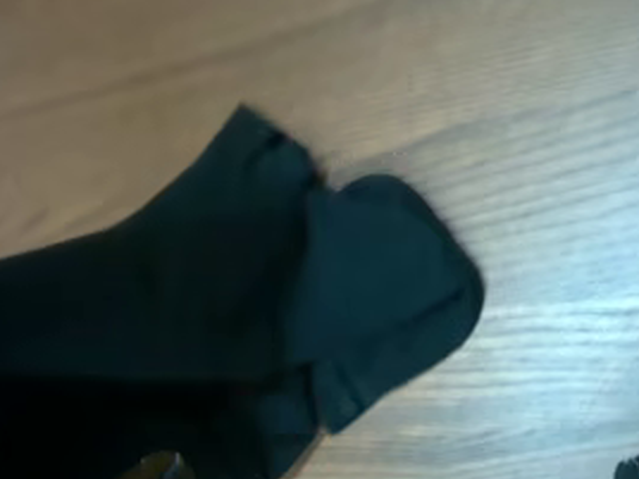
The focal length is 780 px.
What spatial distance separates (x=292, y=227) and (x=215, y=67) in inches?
5.92

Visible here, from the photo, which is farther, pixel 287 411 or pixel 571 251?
pixel 287 411

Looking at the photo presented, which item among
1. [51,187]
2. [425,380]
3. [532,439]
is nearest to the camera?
[532,439]

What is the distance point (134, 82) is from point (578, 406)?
40.3 centimetres

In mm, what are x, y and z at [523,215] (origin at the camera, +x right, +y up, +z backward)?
(126, 15, -466)

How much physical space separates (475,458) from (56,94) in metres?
0.43

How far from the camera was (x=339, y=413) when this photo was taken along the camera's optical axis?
0.49 m

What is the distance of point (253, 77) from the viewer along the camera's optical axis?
565 millimetres

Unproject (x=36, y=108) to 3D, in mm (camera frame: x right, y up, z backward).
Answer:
(-228, 107, -652)

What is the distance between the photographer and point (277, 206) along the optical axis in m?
0.52

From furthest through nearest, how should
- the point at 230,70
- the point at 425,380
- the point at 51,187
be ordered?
the point at 51,187
the point at 230,70
the point at 425,380

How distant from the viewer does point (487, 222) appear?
476mm

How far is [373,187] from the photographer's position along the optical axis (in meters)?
0.50

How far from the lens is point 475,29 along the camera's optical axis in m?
0.49

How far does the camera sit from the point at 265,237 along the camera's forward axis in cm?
50.8

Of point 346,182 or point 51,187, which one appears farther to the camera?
point 51,187

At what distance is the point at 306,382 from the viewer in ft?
1.66

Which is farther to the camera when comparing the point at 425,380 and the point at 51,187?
the point at 51,187

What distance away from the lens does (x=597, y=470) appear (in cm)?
43.1

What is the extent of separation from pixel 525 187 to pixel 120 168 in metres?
0.31

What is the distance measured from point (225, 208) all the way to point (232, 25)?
5.77 inches

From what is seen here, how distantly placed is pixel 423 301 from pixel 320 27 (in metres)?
0.21

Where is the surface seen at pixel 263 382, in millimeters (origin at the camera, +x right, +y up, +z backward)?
(-34, -90, -501)
